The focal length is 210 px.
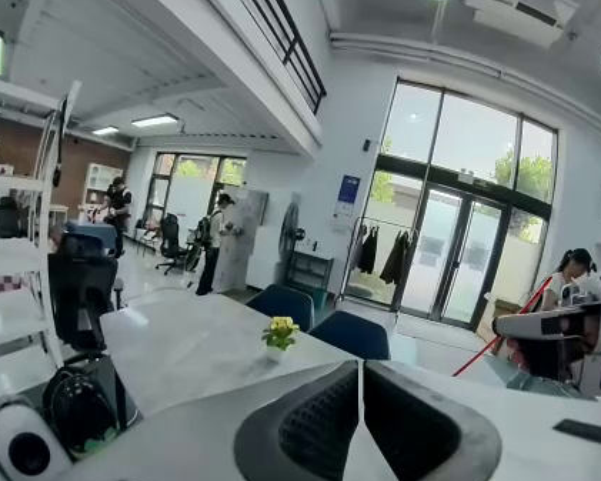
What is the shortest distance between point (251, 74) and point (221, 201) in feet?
7.430

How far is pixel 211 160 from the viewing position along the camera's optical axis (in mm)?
5638

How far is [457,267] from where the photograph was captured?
351.0 centimetres

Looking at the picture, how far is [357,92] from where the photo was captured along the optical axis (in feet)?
13.213

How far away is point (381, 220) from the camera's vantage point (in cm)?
404.2

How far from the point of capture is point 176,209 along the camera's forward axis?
6.003 metres

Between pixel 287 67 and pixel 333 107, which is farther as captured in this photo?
pixel 333 107

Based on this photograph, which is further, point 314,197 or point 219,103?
point 314,197

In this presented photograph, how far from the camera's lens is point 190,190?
5.850m

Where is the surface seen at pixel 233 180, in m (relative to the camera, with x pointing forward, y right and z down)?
(5.383, -1.673, -1.463)

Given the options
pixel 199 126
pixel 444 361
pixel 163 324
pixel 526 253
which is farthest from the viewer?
pixel 199 126

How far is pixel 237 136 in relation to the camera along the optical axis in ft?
16.229

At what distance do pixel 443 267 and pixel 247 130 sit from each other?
16.293ft

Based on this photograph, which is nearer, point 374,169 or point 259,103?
point 259,103

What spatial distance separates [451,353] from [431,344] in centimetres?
35.4

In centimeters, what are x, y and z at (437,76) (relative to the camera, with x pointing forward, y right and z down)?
(337.7, 264.5, -362.8)

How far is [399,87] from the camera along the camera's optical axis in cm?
394.6

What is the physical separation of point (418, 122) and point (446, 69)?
1444 millimetres

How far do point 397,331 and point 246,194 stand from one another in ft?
12.178

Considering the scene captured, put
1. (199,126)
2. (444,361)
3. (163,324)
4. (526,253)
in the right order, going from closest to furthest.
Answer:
(163,324)
(444,361)
(526,253)
(199,126)

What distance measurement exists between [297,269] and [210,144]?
12.558 feet

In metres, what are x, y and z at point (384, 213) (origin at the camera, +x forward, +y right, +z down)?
(4.039, 1.646, -0.564)

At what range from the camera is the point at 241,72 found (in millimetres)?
2018
